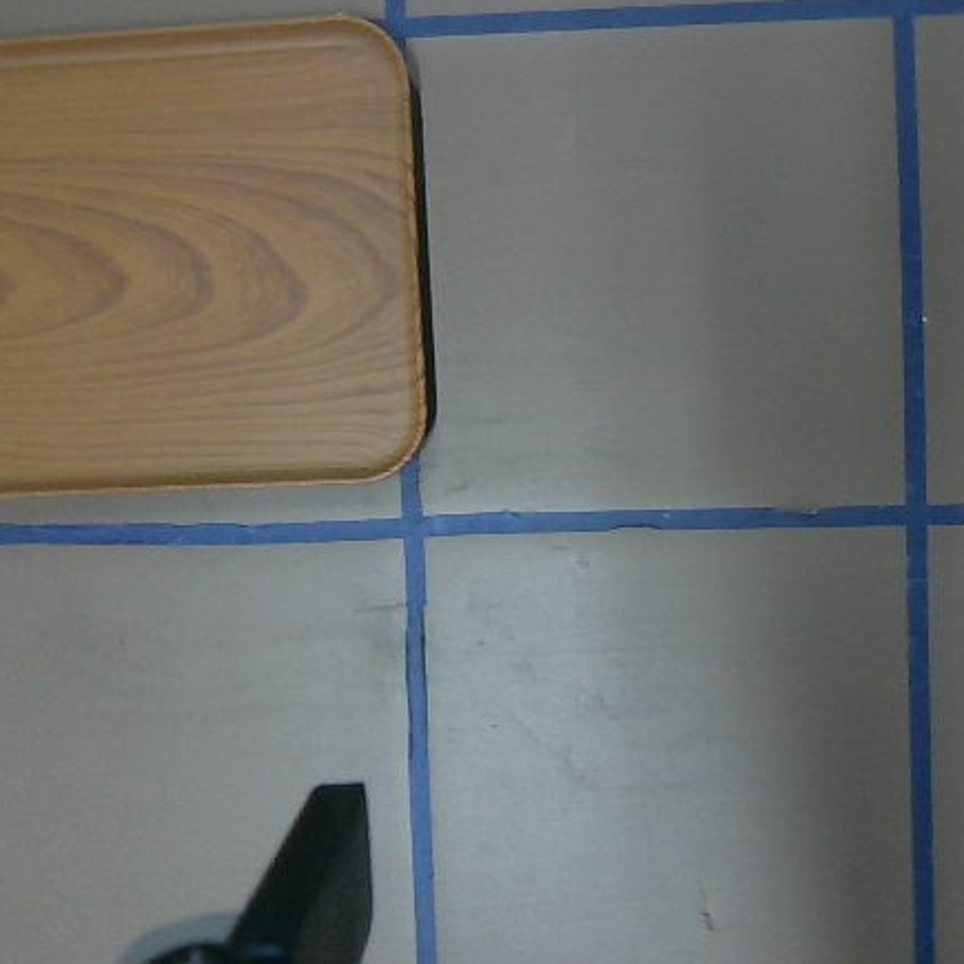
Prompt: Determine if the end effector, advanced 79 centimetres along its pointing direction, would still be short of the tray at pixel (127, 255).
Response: No

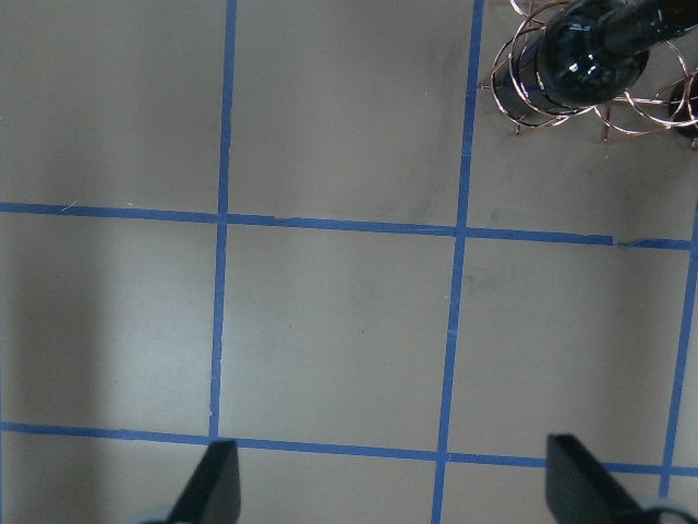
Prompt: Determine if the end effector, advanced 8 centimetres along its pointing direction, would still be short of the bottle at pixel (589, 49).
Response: Yes

